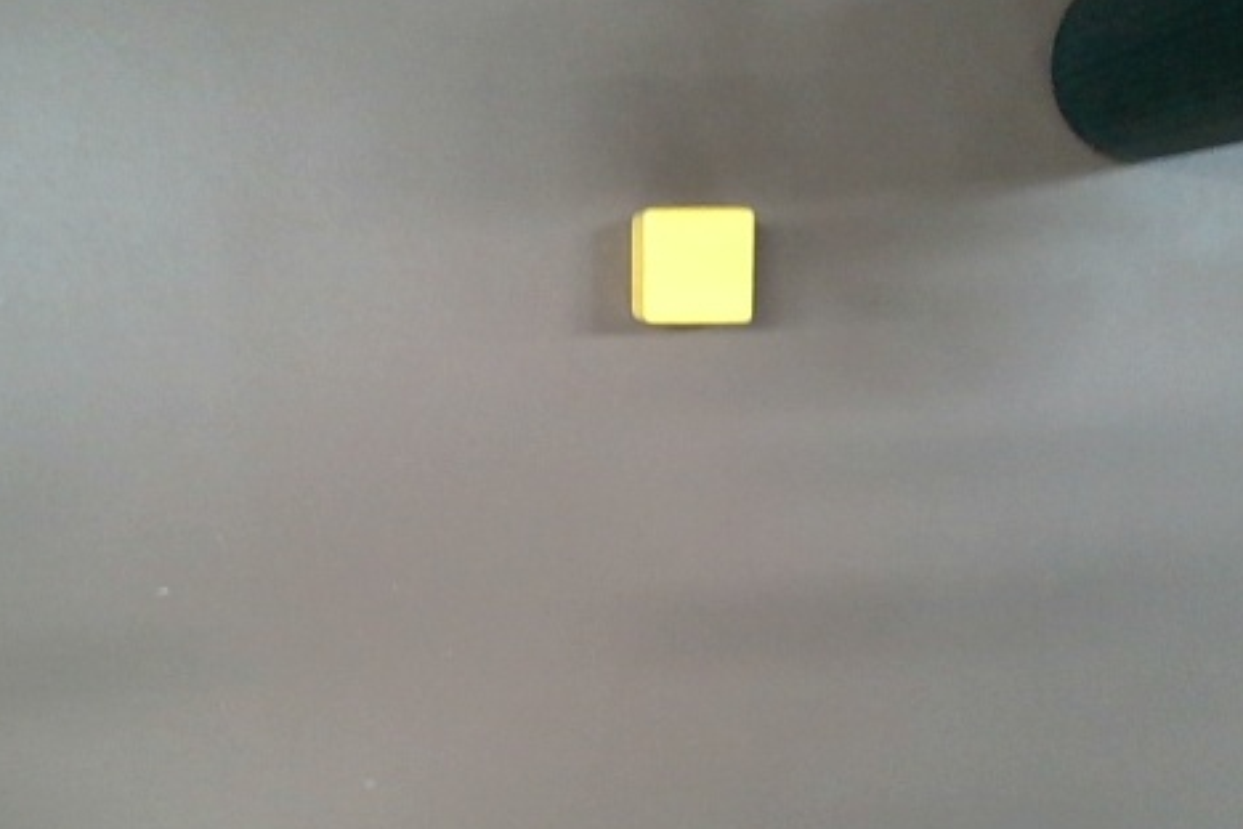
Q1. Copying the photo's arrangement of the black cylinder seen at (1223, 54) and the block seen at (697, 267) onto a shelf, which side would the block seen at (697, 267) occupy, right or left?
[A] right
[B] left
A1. [B]

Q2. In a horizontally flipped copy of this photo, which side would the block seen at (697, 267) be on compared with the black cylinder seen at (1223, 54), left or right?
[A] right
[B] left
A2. [A]

